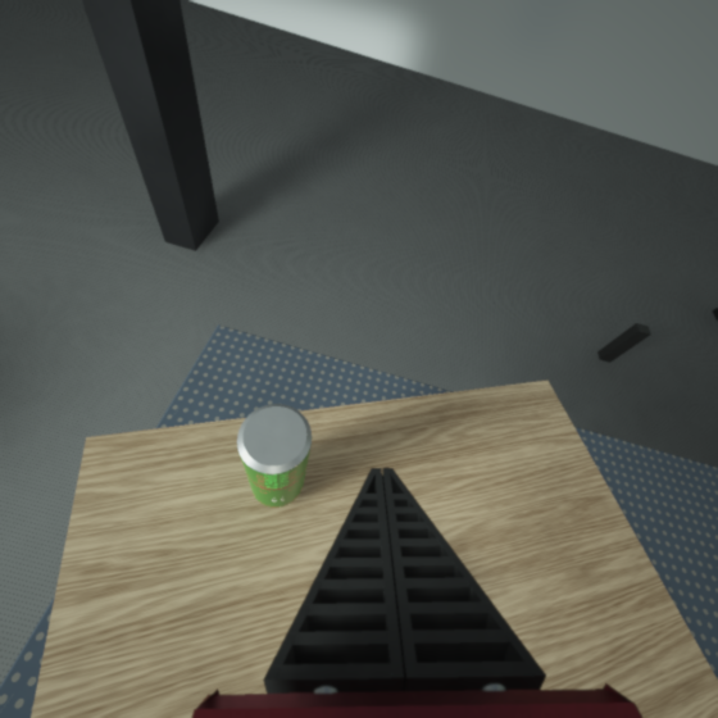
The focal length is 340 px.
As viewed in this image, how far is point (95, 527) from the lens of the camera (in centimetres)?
30.9

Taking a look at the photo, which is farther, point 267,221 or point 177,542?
point 267,221

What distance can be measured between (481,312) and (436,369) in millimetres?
473

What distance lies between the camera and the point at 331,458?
381 millimetres

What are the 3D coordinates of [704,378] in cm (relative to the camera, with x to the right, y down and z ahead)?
(178.0, 10.2, 176.9)

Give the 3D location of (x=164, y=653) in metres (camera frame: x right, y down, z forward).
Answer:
(-0.154, 0.234, 0.273)

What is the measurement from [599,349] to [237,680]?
200.2 cm

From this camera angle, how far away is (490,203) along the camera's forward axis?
234.8 cm

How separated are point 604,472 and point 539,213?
2.461 m

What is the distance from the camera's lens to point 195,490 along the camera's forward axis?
1.114ft

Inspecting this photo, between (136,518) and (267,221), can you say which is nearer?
(136,518)

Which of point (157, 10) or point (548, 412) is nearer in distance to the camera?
point (548, 412)

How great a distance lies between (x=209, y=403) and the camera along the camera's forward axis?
0.392m

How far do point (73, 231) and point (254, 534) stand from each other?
1853 millimetres

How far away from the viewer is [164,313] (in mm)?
1397

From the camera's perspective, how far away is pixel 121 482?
0.332 m

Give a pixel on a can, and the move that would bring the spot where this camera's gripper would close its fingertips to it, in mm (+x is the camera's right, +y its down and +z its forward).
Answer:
[275,453], offset (-69, 14, 92)

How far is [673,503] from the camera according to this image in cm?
42.9
